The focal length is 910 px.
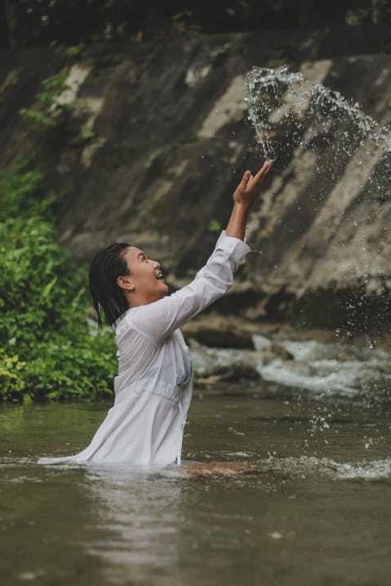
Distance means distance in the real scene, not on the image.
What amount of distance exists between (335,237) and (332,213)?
14.8 inches

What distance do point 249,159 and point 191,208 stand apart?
1.24 metres

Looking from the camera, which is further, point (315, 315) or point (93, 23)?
point (93, 23)

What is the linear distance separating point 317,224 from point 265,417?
17.6ft

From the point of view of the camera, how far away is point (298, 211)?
1296 centimetres

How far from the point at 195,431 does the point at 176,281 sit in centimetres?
614

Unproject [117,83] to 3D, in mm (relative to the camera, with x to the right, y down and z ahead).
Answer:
(-1468, -3940, 17108)

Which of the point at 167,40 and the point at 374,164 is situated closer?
the point at 374,164

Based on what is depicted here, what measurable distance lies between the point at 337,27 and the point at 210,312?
605cm

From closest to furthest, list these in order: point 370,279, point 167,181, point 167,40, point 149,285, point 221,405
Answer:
point 149,285 < point 221,405 < point 370,279 < point 167,181 < point 167,40

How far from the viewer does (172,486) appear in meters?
4.49

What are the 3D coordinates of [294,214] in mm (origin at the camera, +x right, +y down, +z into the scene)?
(1412, -1118, 12964)

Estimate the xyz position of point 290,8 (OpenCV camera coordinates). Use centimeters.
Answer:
(196, -585, 1872)

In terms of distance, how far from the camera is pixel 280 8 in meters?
18.9

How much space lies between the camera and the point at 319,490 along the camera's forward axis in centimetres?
457

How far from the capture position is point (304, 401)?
8.98 meters

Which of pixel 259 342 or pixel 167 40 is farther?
pixel 167 40

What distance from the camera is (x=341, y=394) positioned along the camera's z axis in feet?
31.3

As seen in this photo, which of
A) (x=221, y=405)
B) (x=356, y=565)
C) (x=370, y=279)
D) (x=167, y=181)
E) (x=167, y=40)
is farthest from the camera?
(x=167, y=40)

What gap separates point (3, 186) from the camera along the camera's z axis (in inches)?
618

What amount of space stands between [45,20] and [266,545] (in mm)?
18902

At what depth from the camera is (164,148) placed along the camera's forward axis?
49.8ft

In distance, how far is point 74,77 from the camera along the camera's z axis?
58.2 ft
